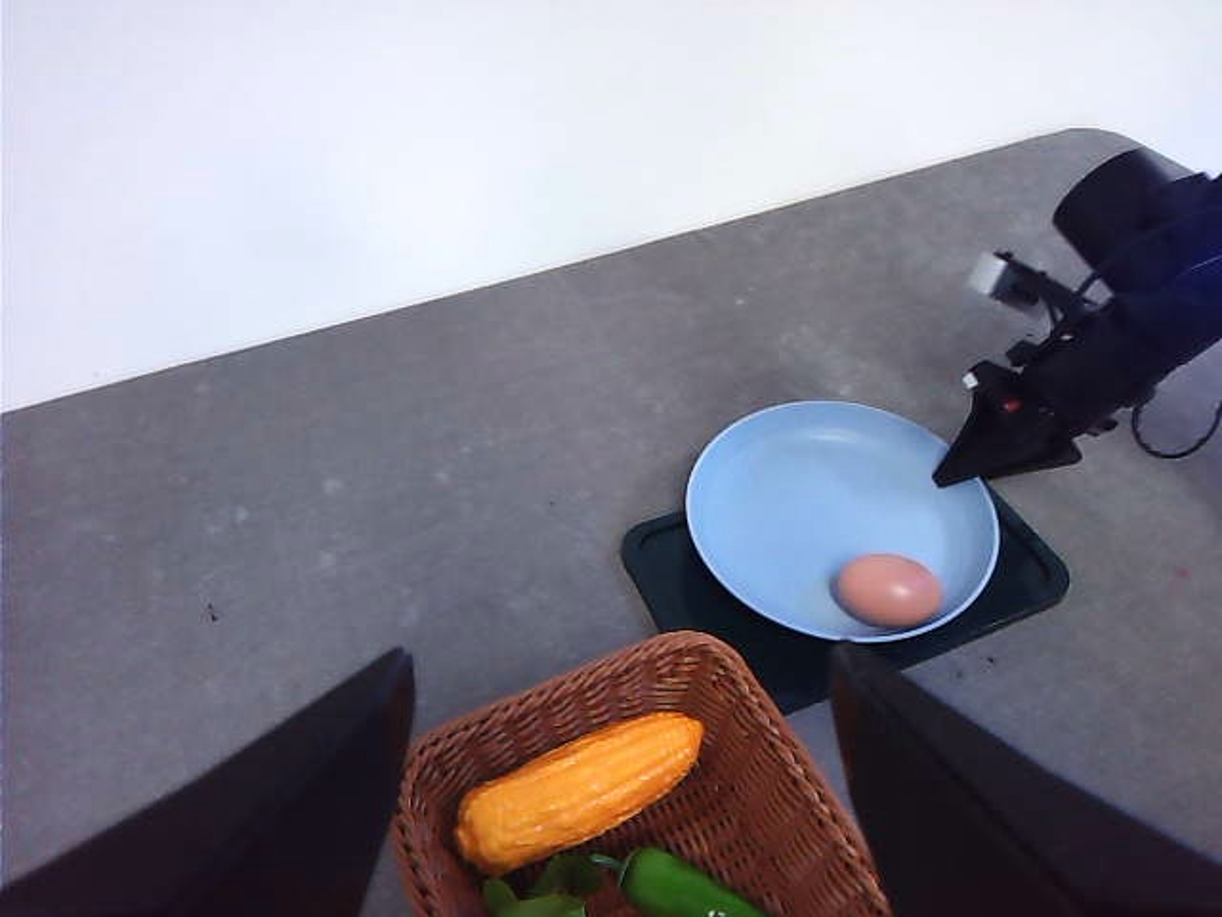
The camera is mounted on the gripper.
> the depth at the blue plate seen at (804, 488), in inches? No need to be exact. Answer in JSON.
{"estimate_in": 26}
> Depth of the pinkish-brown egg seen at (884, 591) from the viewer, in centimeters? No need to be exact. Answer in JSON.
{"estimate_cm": 54}
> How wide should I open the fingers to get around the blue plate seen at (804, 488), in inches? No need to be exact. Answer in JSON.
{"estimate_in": 8}
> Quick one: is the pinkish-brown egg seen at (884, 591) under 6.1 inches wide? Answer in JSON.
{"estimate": true}
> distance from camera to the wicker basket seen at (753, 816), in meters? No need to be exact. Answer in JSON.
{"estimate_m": 0.46}
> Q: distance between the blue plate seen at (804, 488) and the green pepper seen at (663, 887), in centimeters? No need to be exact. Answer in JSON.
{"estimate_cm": 32}
